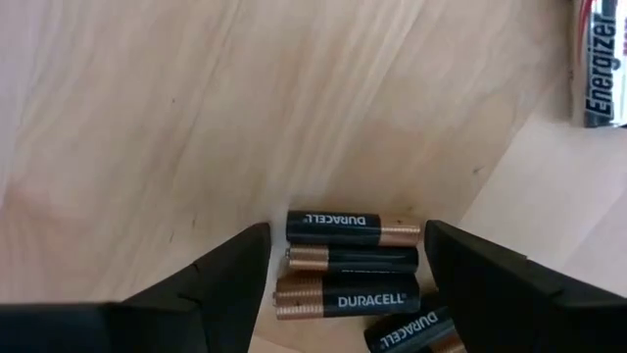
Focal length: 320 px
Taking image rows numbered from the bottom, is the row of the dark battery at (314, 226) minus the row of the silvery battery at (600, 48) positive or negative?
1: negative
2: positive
1
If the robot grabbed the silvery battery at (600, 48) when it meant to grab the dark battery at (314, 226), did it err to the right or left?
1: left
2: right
2
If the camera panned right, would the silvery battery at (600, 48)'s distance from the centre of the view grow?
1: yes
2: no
2
